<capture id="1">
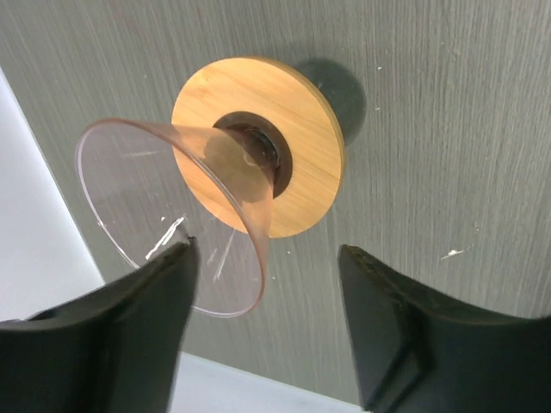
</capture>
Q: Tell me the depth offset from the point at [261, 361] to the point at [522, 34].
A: -34.6 cm
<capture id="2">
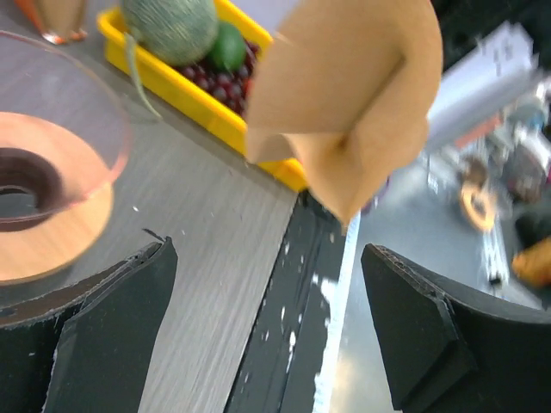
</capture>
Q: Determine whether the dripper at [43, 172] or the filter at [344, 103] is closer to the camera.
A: the filter
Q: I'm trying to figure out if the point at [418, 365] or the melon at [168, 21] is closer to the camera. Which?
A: the point at [418, 365]
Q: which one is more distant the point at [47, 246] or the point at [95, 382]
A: the point at [47, 246]
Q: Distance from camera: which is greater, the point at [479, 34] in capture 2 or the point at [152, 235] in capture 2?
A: the point at [152, 235] in capture 2
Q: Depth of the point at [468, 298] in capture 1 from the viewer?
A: 36.2 cm
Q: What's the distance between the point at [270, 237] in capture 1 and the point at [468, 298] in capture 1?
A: 25.7 cm
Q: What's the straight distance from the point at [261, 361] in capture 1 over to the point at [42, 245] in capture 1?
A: 42.8 cm
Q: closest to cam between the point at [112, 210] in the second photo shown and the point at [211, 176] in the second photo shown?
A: the point at [112, 210] in the second photo shown
